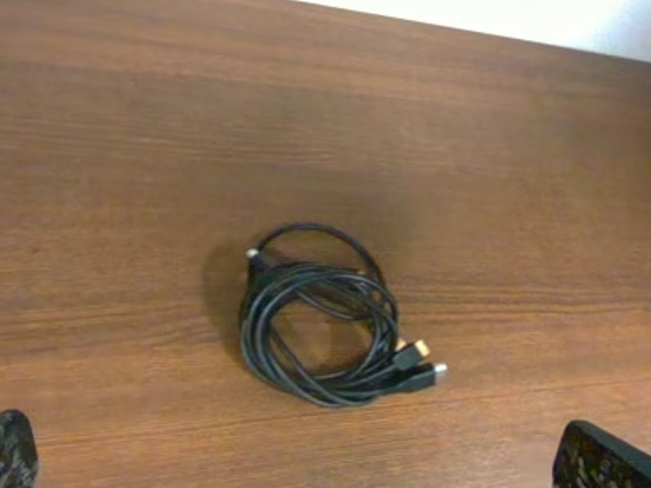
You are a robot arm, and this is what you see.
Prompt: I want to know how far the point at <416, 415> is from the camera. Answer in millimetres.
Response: 437 millimetres.

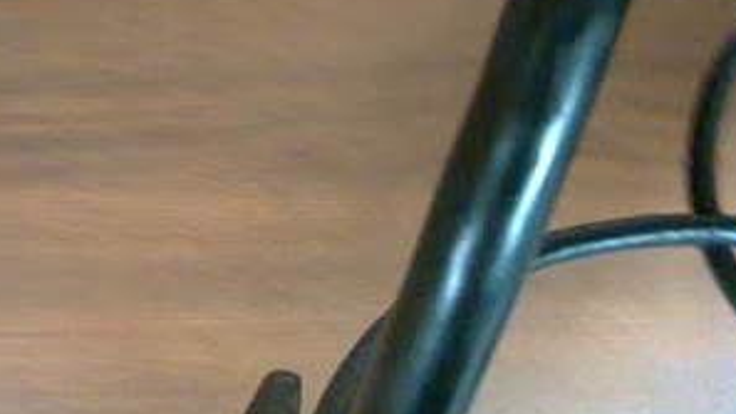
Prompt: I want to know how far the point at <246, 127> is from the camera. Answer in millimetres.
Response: 329 millimetres.

